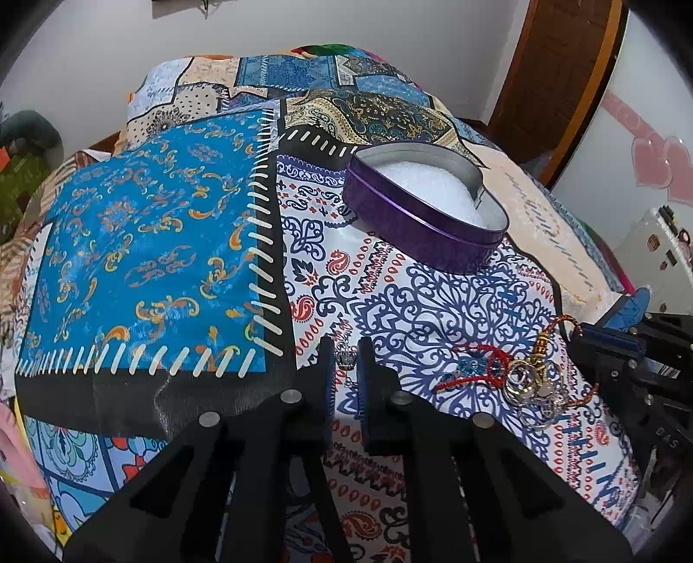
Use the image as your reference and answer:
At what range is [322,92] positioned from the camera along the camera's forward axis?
224mm

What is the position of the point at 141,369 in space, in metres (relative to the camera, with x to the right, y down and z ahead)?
(-0.083, 0.037, 0.080)

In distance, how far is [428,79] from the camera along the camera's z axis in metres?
1.358

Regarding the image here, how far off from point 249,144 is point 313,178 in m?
0.072

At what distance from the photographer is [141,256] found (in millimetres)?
112

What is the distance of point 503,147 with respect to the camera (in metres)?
1.625

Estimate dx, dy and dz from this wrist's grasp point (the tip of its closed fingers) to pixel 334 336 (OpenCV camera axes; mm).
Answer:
(-6, -6, 0)

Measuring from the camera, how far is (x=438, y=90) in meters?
1.454

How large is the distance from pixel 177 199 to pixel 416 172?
0.536 feet

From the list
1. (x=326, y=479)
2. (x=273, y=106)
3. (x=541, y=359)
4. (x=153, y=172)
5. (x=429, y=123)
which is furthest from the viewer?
(x=429, y=123)

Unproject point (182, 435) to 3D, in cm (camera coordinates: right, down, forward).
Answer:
(-4.6, 4.4, 5.4)

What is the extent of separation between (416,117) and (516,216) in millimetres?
166

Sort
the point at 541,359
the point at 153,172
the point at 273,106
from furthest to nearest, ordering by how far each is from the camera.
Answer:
the point at 273,106
the point at 153,172
the point at 541,359

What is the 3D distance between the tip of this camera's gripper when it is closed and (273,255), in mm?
61

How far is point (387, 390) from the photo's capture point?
85mm

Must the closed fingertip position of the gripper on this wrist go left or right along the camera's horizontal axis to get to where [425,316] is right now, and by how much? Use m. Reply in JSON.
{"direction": "right", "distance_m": 0.038}

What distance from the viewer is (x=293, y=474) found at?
0.271 feet

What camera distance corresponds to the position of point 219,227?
0.139 metres

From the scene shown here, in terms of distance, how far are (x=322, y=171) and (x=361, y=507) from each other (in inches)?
8.05

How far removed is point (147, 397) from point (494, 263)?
7.80 inches

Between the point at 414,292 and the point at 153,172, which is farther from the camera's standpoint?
the point at 153,172

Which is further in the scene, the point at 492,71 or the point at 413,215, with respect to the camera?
the point at 492,71

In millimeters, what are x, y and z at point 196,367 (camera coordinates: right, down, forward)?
(-61, 35, 91)

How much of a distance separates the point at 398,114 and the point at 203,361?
0.299 m

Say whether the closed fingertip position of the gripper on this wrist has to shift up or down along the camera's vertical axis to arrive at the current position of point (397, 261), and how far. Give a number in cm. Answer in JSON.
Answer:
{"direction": "up", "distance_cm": 4.4}

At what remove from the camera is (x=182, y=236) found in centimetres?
13.0
